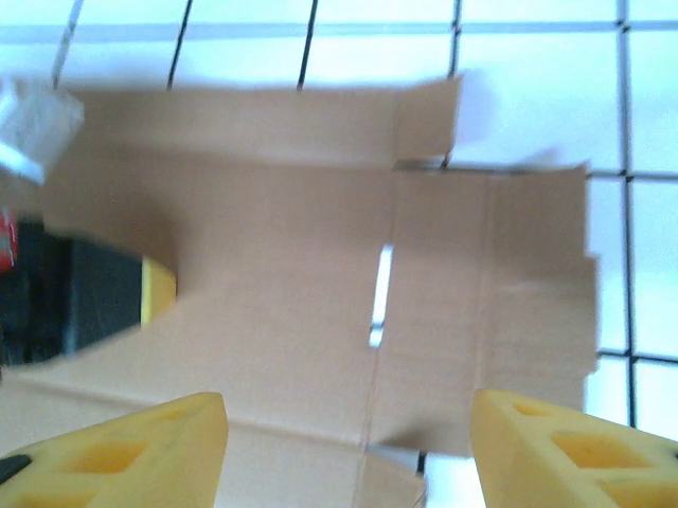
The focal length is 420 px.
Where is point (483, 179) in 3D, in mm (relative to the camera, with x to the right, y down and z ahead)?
(86, -47, 247)

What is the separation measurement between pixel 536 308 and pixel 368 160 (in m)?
0.131

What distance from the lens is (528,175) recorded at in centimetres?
24.4

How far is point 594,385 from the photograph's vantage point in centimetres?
21.2

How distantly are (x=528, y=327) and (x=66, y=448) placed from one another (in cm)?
21.4

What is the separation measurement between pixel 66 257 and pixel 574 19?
0.323 meters

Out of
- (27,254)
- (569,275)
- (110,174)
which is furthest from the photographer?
(110,174)

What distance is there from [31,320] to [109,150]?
15.7cm

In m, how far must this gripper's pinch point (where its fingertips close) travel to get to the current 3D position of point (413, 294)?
0.151

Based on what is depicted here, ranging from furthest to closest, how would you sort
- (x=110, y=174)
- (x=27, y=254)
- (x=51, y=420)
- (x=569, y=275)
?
1. (x=110, y=174)
2. (x=51, y=420)
3. (x=569, y=275)
4. (x=27, y=254)

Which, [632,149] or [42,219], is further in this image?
[42,219]

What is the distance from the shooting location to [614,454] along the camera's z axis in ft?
0.219

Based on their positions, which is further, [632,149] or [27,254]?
[632,149]

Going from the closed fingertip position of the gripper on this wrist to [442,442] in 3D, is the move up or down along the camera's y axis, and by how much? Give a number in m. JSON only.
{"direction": "down", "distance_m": 0.062}

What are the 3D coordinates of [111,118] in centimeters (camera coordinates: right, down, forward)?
(-16.6, -10.3, 30.3)

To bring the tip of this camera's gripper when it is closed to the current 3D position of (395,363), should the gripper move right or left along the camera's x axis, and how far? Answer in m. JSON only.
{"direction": "right", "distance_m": 0.029}

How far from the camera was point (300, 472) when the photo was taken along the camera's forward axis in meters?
0.224

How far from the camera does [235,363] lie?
0.244m

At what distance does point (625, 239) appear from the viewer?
0.743ft

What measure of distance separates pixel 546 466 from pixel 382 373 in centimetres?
17.3

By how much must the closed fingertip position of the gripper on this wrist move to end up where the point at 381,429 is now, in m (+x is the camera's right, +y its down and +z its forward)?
(0.021, 0.057, 0.130)

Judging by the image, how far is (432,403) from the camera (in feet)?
0.728

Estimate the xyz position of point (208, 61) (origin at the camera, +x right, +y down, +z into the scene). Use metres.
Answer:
(-0.095, -0.143, 0.301)

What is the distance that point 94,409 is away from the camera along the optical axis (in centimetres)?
25.1

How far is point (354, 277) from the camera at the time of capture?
246 millimetres

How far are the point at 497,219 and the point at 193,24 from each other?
0.263 meters
